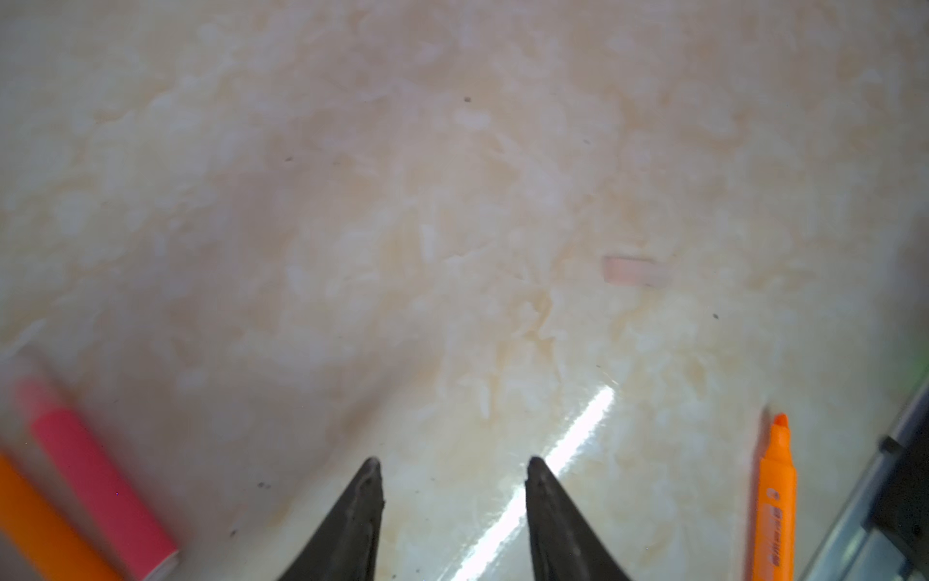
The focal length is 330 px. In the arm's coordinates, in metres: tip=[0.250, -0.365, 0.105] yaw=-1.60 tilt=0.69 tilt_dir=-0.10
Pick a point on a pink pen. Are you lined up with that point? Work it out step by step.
Pink pen: pixel (146, 549)
Where the gripper would land if lowered straight down: (439, 423)
Error right in the picture ≈ -0.146 m
Error up in the picture ≈ -0.052 m
Picture right, in the arm's axes = (cos(yaw), sin(yaw)) = (cos(-1.60), sin(-1.60)) = (-0.029, -1.000)
Picture up, in the arm's axes = (-sin(yaw), cos(yaw)) = (1.000, -0.029)
Move = error right × picture right + error up × picture up = -0.146 × (-0.029, -1.000) + (-0.052) × (1.000, -0.029) = (-0.048, 0.148) m
Target = tip + move = (0.250, -0.365) + (-0.048, 0.148) = (0.202, -0.217) m
Distance to move = √((-0.048)² + 0.148²) = 0.156 m
Lined up (within 0.02 m)? 0.156 ≥ 0.02, so no
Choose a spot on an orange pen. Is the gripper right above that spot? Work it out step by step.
Orange pen: pixel (775, 519)
Where the gripper would land if lowered straight down: (439, 423)
Error right in the picture ≈ 0.190 m
Error up in the picture ≈ -0.049 m
Picture right, in the arm's axes = (cos(yaw), sin(yaw)) = (cos(-1.60), sin(-1.60)) = (-0.029, -1.000)
Picture up, in the arm's axes = (-sin(yaw), cos(yaw)) = (1.000, -0.029)
Move = error right × picture right + error up × picture up = 0.190 × (-0.029, -1.000) + (-0.049) × (1.000, -0.029) = (-0.055, -0.189) m
Target = tip + move = (0.250, -0.365) + (-0.055, -0.189) = (0.195, -0.554) m
Distance to move = √((-0.055)² + (-0.189)²) = 0.197 m
Lined up (within 0.02 m)? 0.197 ≥ 0.02, so no
